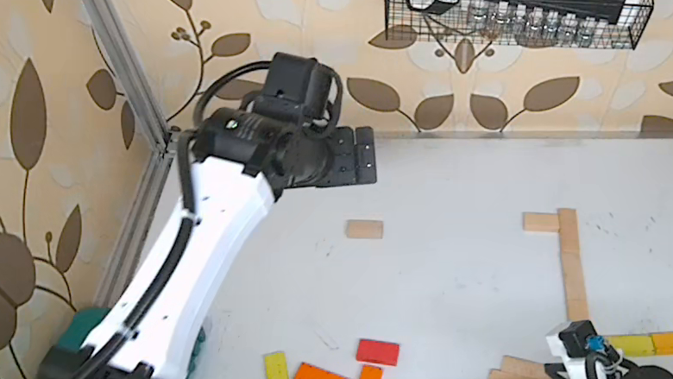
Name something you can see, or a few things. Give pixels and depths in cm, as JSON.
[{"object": "amber yellow block", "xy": [672, 342], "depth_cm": 93.7}, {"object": "wood long block tilted", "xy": [569, 241], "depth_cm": 107.2}, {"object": "wood small block", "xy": [534, 223], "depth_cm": 108.9}]
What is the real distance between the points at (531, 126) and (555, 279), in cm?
34.4
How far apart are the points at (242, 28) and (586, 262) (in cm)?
70.4
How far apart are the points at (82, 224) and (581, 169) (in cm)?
87.2
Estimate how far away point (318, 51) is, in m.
1.121
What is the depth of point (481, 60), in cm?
113.4
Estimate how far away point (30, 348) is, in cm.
88.0
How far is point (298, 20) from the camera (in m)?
1.065
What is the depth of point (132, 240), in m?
1.136
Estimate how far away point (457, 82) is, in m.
1.170
